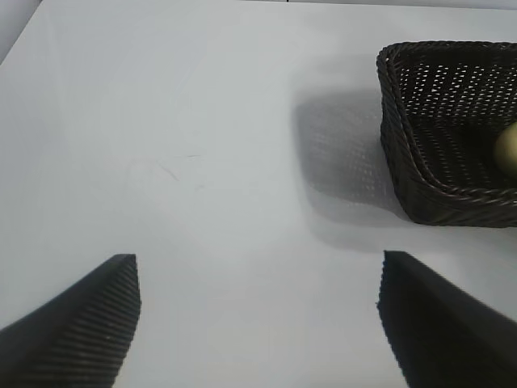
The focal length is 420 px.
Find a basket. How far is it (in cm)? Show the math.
Location: (449, 92)
Edges: (447, 41), (447, 225)
Apparent span = 225 − 41 = 184 px
Real span ≈ 19.0 cm
Depth = focal length × real span / apparent span = 420 × 19.0 / 184 = 43.4 cm
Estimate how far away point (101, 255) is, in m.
0.37
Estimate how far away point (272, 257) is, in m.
0.38
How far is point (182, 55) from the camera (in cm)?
55.8
